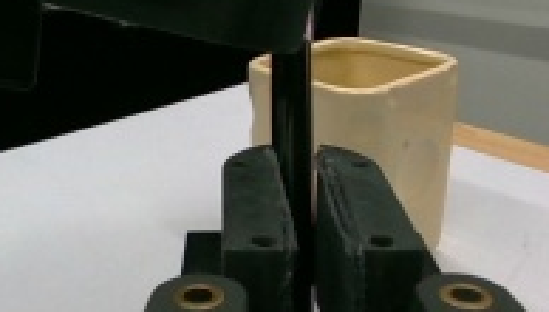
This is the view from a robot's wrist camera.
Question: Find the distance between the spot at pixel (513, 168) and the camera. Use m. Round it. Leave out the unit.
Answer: 0.45

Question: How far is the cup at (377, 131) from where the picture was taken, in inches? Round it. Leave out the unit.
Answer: 11

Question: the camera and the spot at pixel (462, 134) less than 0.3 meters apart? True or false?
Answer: False

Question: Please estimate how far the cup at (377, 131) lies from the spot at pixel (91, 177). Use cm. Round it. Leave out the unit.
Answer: 25

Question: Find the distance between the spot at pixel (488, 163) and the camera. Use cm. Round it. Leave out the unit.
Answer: 46

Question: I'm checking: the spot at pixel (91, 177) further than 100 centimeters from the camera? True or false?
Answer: False

